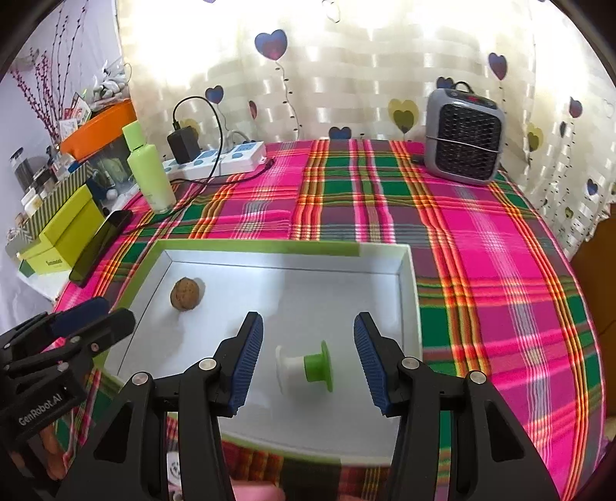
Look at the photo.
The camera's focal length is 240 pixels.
<question>Between pixel (321,415) and pixel (272,249), which is further from where the shot was taken?</question>
<answer>Pixel (272,249)</answer>
<question>how much further is pixel (442,81) than pixel (495,214) from the cam</question>
<answer>Roughly 0.067 metres</answer>
<question>Which is further into the scene, pixel (191,349) or pixel (138,218)?</question>
<answer>Pixel (138,218)</answer>
<question>Range to pixel (401,150)?</question>
<answer>Roughly 0.360 metres</answer>
<question>How far is pixel (495,214) from pixel (138,218)?</question>
<answer>Roughly 0.538 metres</answer>
